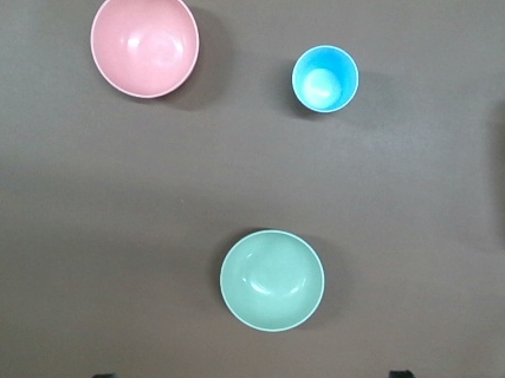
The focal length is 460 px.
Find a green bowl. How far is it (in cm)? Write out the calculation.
Pixel: (273, 273)
Edges: (236, 244), (308, 317)
Apparent size = √((308 − 236)² + (317 − 244)²) = 103 px
Physical size ≈ 13.8 cm
Distance = focal length × physical size / apparent size = 460 × 13.8 / 103 = 61.6 cm
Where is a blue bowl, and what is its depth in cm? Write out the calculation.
Pixel: (325, 73)
Edges: (325, 45), (325, 112)
Apparent size = 112 − 45 = 67 px
Physical size ≈ 8.3 cm
Distance = focal length × physical size / apparent size = 460 × 8.3 / 67 = 57.0 cm
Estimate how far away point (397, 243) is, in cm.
62.9
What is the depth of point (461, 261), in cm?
62.9
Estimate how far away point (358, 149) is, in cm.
61.5
